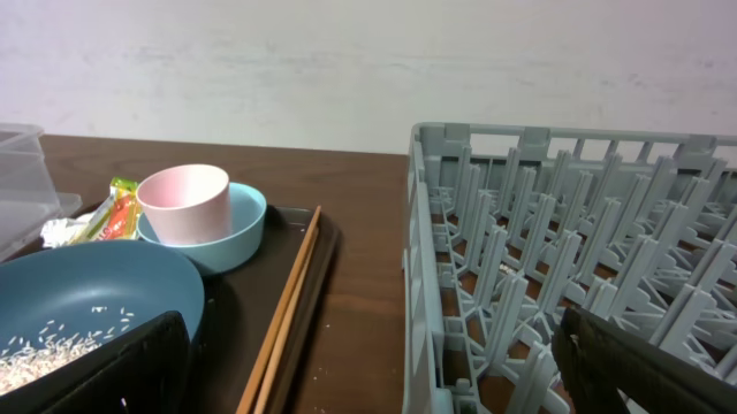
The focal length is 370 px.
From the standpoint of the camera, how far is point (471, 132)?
1.484 ft

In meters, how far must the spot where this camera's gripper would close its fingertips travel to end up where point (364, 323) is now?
0.23

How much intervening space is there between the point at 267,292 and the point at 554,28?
1.646 feet

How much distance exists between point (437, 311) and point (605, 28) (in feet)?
1.68

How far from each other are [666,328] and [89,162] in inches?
28.22

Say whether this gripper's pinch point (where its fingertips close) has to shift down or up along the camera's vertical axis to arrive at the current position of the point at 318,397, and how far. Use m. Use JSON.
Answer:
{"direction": "down", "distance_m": 0.098}

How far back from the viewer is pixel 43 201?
42.9cm

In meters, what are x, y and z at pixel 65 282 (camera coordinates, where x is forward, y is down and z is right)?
(0.308, 0.065, -0.250)

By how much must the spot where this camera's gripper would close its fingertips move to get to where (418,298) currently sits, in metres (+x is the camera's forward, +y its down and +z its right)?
(0.131, 0.022, 0.032)

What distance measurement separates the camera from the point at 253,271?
360mm

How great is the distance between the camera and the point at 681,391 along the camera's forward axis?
0.06m

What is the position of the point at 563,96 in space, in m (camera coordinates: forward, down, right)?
(0.548, -0.161, 0.293)

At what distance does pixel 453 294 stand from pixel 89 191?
1.603ft

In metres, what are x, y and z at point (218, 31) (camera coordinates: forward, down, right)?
(0.558, -0.261, -0.221)

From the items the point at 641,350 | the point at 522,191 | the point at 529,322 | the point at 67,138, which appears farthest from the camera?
the point at 67,138

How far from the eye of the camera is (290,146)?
2.094 ft

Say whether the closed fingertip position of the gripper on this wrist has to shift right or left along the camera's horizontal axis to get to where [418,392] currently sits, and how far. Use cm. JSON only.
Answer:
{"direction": "right", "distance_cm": 2.6}

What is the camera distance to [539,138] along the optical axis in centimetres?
45.1

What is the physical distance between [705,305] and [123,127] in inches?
30.98

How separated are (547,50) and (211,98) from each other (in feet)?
1.70

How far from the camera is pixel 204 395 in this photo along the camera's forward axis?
0.25 metres

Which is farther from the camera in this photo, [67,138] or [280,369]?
[67,138]

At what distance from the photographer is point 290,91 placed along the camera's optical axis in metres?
0.59

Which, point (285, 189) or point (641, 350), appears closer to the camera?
point (641, 350)

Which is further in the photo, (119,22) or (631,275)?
(119,22)

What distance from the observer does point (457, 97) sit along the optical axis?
0.57 m

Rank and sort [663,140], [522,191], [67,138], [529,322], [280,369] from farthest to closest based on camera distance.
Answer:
[67,138], [663,140], [522,191], [529,322], [280,369]
